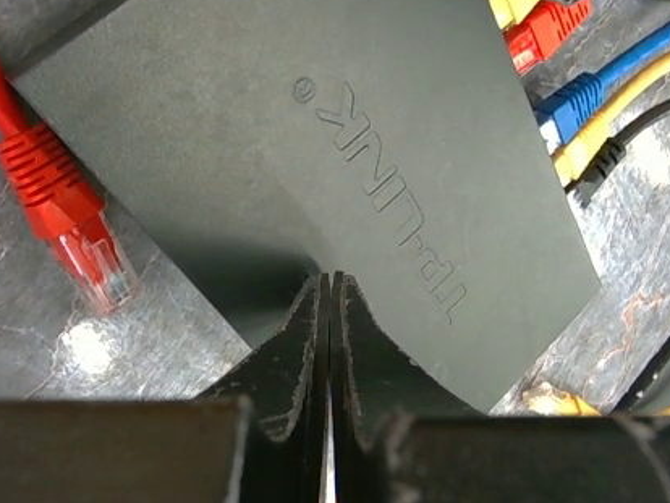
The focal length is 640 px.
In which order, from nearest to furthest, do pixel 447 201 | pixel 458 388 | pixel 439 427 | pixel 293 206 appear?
pixel 439 427 → pixel 293 206 → pixel 447 201 → pixel 458 388

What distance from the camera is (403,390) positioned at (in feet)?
0.280

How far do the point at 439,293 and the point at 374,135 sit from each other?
2.01 inches

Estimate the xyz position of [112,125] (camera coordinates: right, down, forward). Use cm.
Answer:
(-4.1, -2.4, 11.7)

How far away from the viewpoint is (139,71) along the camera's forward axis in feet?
0.384

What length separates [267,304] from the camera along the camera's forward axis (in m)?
0.147

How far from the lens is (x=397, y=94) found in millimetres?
148

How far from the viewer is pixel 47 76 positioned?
0.359 ft

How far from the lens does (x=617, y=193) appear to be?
9.65 inches

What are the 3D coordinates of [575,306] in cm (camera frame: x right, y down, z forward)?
(7.9, 1.8, 20.9)

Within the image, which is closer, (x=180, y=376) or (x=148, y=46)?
(x=148, y=46)

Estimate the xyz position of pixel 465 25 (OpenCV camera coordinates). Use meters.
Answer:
(0.032, -0.056, 0.152)

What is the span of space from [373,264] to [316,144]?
36 millimetres

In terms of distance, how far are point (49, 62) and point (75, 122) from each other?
0.011 metres

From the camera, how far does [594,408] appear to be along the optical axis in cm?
28.4

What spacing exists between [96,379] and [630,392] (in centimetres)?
24.1

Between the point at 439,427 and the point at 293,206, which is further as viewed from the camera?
the point at 293,206

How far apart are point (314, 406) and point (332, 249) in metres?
0.076

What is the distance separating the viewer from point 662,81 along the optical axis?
0.239m

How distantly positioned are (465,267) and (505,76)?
0.053m

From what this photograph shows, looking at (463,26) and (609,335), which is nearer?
(463,26)

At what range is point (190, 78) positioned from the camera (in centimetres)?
12.2

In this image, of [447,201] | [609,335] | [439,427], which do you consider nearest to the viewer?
[439,427]
